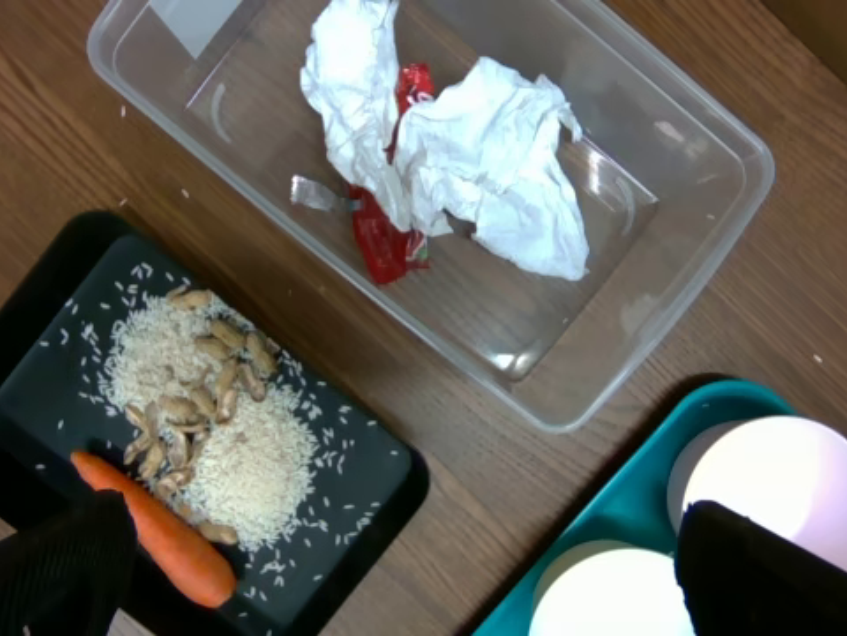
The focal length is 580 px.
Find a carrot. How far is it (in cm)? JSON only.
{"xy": [191, 564], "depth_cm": 35.7}
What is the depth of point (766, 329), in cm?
38.8
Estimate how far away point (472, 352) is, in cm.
38.4
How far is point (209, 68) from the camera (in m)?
0.371
